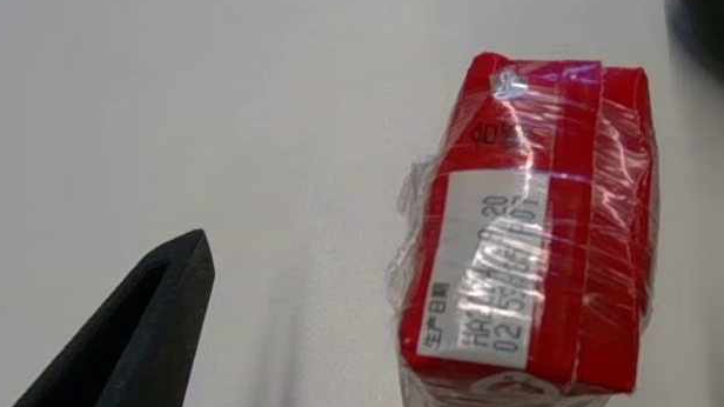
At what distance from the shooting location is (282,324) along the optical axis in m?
0.189

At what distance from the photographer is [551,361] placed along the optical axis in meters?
0.087

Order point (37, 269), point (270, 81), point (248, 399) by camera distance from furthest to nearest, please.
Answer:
point (270, 81)
point (37, 269)
point (248, 399)

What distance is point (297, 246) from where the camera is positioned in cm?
19.9

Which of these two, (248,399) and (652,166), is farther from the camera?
(248,399)

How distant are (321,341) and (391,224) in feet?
0.118

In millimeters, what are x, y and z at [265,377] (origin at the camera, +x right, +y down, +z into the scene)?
(-23, 42, 183)

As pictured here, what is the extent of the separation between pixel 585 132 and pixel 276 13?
0.152 meters

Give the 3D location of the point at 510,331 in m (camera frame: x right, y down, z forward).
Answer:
(0.018, 0.015, 0.089)

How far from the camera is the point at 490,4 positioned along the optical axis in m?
0.230

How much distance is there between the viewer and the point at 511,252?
0.094 metres

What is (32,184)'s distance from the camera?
0.707 ft

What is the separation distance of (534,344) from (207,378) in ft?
0.379

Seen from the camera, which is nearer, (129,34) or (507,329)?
(507,329)

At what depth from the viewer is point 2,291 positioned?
20.1cm

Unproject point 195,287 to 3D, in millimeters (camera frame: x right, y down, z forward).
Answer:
(-25, 13, 118)

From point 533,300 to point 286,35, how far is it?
0.159m

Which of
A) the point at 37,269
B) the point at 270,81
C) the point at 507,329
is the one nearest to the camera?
the point at 507,329

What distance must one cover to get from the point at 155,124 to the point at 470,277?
149mm

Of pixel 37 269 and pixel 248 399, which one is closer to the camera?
pixel 248 399

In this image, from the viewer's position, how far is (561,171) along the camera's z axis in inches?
3.88

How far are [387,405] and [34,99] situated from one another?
13.4cm

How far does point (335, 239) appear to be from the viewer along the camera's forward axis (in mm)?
199
